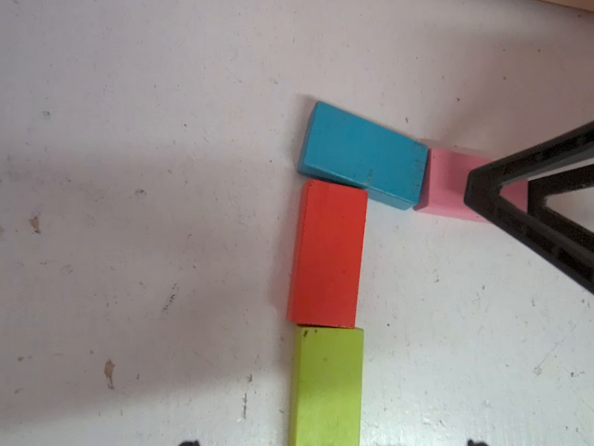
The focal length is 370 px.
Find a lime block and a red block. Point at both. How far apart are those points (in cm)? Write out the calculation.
Lime block: pixel (325, 403), depth: about 15.6 cm
Red block: pixel (325, 252), depth: about 16.0 cm
Difference across the image: about 6.0 cm
Depth difference = 16.0 - 15.6 = 0.4 cm
Straight-line distance = sqrt(difference across the image^2 + depth difference^2) = sqrt(6.0^2 + 0.4^2) = 6.0 cm
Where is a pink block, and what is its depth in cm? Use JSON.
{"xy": [448, 185], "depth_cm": 17.9}
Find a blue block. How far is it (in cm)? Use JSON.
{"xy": [362, 155], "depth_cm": 16.8}
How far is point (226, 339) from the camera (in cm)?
15.9
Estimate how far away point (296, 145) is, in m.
0.17
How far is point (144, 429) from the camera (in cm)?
14.8
